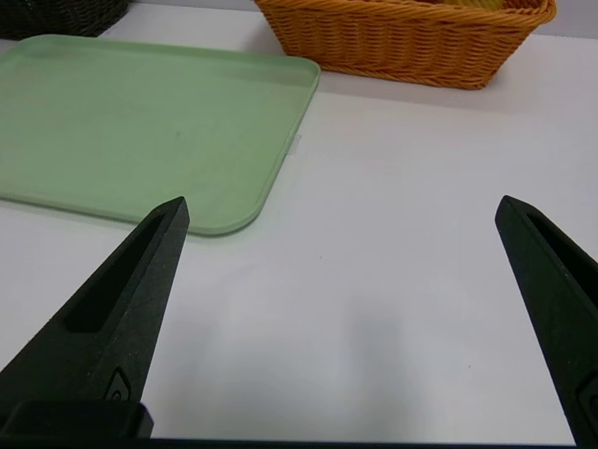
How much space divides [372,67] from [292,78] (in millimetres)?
87

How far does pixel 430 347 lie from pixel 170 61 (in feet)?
1.399

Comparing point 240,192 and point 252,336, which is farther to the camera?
point 240,192

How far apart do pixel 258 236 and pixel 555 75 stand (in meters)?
0.400

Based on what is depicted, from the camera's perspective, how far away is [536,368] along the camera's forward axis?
0.213m

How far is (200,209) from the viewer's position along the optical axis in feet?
0.989

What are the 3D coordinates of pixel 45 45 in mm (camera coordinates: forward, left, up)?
(525, 325, 230)

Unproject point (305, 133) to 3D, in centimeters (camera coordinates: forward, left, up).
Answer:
(37.4, -0.6, 8.3)

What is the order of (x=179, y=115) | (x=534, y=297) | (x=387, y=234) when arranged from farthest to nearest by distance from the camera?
(x=179, y=115) → (x=387, y=234) → (x=534, y=297)

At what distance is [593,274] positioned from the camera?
0.092 m

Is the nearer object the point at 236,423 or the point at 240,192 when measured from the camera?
the point at 236,423

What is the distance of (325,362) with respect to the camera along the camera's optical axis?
0.218m

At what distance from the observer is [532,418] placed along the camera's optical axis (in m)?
0.195

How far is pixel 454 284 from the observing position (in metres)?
0.253

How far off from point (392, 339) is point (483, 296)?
0.067 meters

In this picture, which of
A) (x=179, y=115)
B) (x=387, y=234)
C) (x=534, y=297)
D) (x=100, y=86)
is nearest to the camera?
(x=534, y=297)

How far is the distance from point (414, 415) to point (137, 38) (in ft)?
1.778

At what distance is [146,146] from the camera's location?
1.187ft

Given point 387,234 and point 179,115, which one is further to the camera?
point 179,115

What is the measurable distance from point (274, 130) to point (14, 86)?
306 millimetres

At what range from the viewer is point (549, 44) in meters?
0.506

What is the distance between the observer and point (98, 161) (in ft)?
1.136

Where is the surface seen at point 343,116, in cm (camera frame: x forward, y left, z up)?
(39.4, -4.3, 10.5)
